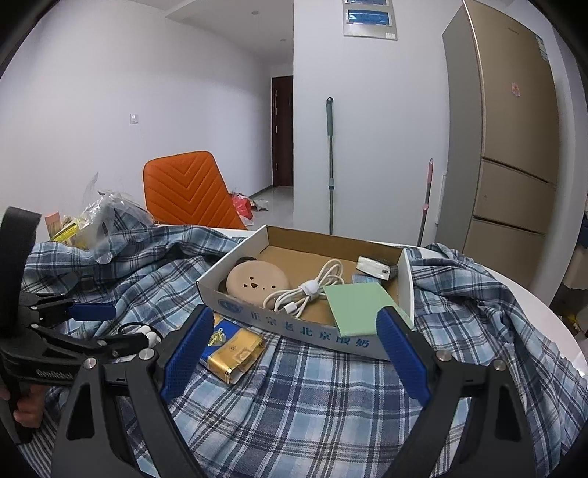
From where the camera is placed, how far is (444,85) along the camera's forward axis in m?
0.84

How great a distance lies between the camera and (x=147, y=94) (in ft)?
4.27

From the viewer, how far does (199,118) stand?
2039 mm

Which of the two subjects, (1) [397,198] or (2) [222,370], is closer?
(2) [222,370]

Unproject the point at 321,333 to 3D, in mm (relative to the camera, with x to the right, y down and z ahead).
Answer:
(27, 83, 203)

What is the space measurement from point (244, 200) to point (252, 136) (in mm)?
1438

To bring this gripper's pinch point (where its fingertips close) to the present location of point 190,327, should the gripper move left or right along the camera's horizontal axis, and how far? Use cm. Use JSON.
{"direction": "left", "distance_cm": 4.8}

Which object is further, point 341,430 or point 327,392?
point 327,392

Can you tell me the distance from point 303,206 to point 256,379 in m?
1.34

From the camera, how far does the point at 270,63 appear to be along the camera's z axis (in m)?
3.09

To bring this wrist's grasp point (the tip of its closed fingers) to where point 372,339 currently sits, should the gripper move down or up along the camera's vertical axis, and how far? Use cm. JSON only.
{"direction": "down", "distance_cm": 4.9}

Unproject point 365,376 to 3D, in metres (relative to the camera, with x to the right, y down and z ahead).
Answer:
(0.069, 0.124, 0.181)

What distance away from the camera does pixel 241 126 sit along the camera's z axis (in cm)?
286.8

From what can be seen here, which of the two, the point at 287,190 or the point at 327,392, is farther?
the point at 287,190

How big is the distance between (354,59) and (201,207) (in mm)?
1192

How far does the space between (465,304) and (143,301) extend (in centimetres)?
45.9

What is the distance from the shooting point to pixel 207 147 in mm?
2310

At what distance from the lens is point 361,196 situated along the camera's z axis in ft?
4.31

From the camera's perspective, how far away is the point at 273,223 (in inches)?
103.03

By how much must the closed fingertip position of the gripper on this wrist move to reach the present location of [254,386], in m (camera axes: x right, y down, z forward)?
(-0.036, 0.088, 0.041)

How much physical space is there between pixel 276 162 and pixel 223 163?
4.991 ft

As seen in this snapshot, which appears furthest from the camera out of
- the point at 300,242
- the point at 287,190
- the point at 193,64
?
the point at 287,190

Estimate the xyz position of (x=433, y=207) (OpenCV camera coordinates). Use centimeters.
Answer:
(86.2, -23.8, 118.7)

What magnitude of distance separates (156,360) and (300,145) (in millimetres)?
1393

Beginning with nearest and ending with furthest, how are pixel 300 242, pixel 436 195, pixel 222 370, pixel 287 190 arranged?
pixel 222 370
pixel 300 242
pixel 436 195
pixel 287 190

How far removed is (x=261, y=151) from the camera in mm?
3600

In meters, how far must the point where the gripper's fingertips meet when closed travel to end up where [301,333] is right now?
0.10
